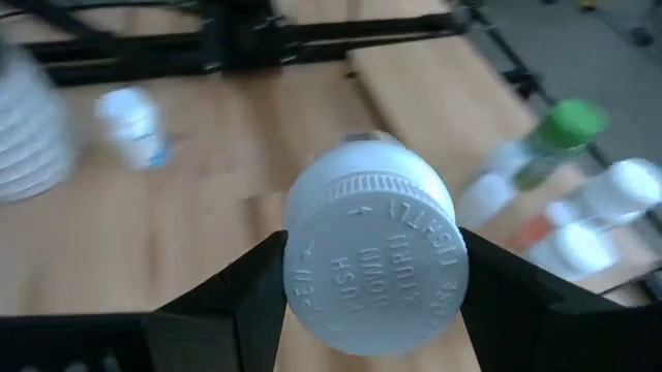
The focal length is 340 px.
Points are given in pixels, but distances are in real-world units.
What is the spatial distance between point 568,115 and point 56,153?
1.672 feet

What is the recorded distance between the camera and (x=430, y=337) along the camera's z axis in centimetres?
9.4

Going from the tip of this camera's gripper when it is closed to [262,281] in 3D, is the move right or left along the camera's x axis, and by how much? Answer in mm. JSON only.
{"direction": "left", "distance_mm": 28}

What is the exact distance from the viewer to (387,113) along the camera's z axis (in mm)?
421

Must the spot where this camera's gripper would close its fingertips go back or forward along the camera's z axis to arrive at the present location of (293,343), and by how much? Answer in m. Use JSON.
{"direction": "forward", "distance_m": 0.197}

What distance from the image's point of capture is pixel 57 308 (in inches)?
11.70

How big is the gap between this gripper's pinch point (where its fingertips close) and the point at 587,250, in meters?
0.224

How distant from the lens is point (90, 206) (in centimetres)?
35.3

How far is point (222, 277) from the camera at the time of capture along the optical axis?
7.2 centimetres

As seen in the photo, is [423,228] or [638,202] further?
[638,202]

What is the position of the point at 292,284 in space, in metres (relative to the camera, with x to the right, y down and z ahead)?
(-0.013, 0.027, 0.091)

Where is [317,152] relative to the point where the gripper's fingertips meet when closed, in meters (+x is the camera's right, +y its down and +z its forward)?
(-0.038, -0.061, 0.318)

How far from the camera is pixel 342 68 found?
52.1 centimetres

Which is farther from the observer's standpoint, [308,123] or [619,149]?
[619,149]

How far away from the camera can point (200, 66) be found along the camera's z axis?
471mm

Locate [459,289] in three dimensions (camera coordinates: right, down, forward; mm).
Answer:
(32, 27, 88)

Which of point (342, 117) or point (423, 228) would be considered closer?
point (423, 228)

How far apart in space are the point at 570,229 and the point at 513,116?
0.762ft

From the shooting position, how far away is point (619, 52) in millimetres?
2213

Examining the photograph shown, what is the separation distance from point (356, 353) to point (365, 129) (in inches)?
15.12

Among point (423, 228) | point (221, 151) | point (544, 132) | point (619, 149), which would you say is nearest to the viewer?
point (423, 228)

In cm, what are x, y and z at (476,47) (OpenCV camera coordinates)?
(21.3, -21.5, 51.8)

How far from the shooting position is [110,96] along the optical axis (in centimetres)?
33.1

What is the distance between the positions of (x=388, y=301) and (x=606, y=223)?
12.15 inches

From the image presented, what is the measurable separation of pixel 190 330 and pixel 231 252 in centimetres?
31.5

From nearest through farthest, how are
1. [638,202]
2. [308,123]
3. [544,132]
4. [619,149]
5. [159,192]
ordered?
[638,202] < [544,132] < [159,192] < [308,123] < [619,149]

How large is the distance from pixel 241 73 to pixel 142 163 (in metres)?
0.198
